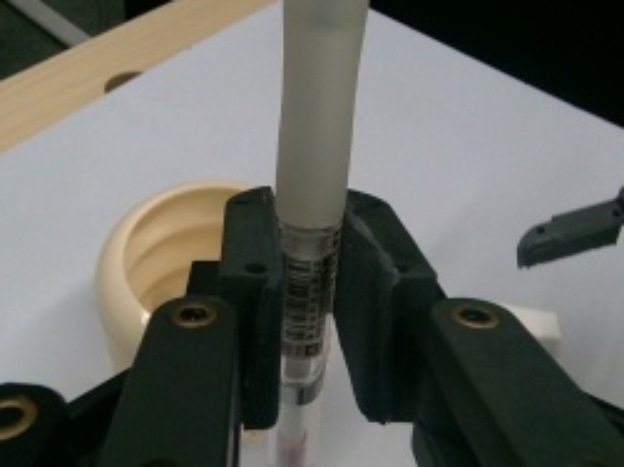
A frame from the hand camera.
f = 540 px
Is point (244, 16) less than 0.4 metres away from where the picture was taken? No.
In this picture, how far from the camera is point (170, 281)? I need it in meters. Approx. 0.275 metres.
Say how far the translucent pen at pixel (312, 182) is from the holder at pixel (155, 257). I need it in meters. Approx. 0.183 metres.
